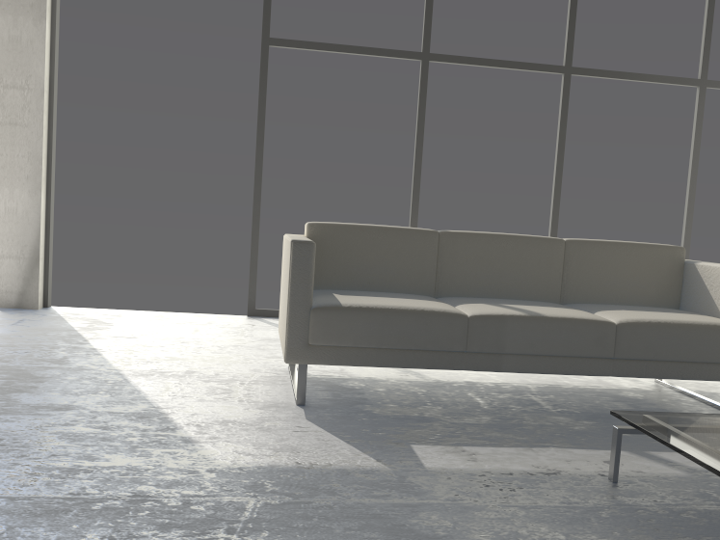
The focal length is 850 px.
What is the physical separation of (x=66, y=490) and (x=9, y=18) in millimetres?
3903

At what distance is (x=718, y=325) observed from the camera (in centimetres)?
322

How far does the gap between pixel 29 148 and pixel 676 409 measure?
389 centimetres

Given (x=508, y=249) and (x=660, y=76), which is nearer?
(x=508, y=249)

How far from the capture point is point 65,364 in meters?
3.54

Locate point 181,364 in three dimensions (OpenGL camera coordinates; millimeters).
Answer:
(-771, -412, -3701)

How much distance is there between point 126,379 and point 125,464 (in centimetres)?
113

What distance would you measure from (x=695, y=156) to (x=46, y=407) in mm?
4652

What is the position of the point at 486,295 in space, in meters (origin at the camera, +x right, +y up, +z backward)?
(0.55, -0.11, -3.71)

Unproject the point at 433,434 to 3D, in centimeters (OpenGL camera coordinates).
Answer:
(24, -53, -276)

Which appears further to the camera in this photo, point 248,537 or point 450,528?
point 450,528

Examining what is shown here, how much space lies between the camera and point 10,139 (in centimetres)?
513

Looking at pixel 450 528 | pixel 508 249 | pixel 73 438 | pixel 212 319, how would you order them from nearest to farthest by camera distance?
pixel 450 528, pixel 73 438, pixel 508 249, pixel 212 319

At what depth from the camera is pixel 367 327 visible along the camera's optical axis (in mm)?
3036

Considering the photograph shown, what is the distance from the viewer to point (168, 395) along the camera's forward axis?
3082 millimetres

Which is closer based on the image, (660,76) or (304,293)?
(304,293)

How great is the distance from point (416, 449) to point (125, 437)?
0.86 m

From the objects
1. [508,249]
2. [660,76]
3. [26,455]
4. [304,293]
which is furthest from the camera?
[660,76]

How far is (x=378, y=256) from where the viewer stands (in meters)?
3.64

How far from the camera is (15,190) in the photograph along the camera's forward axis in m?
5.15

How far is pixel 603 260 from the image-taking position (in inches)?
148

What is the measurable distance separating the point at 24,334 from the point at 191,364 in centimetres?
109

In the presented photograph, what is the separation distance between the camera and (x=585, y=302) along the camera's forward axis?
3.77 metres
